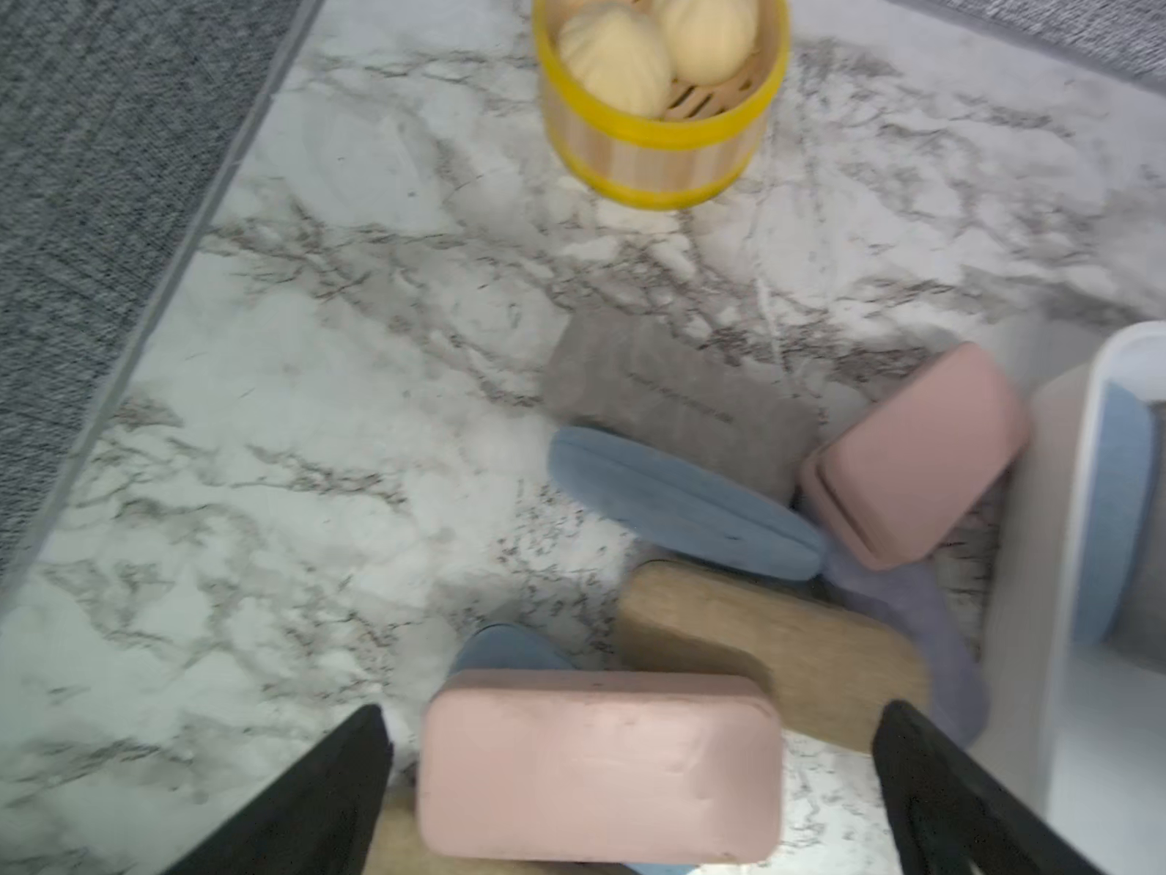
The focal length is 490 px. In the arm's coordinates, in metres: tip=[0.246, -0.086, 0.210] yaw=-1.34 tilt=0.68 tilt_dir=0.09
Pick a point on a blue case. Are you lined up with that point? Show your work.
Blue case: pixel (692, 511)
Going straight down, the gripper lands at: (582, 614)
Gap right in the image ~ 0.053 m
Gap up in the image ~ 0.051 m
Image right, in the arm's axes = (cos(yaw), sin(yaw)) = (cos(-1.34), sin(-1.34)) = (0.229, -0.973)
Image up, in the arm's axes = (-sin(yaw), cos(yaw)) = (0.973, 0.229)
Move = gap right * image right + gap up * image up = 0.053 * (0.229, -0.973) + 0.051 * (0.973, 0.229) = (0.062, -0.040) m
Goal = tip + move = (0.246, -0.086) + (0.062, -0.040) = (0.308, -0.126) m
Distance to move = sqrt(0.062**2 + (-0.040)**2) = 0.074 m
Lined up (within 0.02 m)? 0.074 >= 0.02, so no
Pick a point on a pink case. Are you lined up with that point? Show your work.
Pink case: pixel (570, 765)
Going straight down, the gripper lands at: (582, 614)
Gap right in the image ~ -0.007 m
Gap up in the image ~ -0.052 m
Image right, in the arm's axes = (cos(yaw), sin(yaw)) = (cos(-1.34), sin(-1.34)) = (0.229, -0.973)
Image up, in the arm's axes = (-sin(yaw), cos(yaw)) = (0.973, 0.229)
Move = gap right * image right + gap up * image up = -0.007 * (0.229, -0.973) + (-0.052) * (0.973, 0.229) = (-0.052, -0.005) m
Goal = tip + move = (0.246, -0.086) + (-0.052, -0.005) = (0.194, -0.091) m
Distance to move = sqrt((-0.052)**2 + (-0.005)**2) = 0.052 m
Lined up (within 0.02 m)? 0.052 >= 0.02, so no
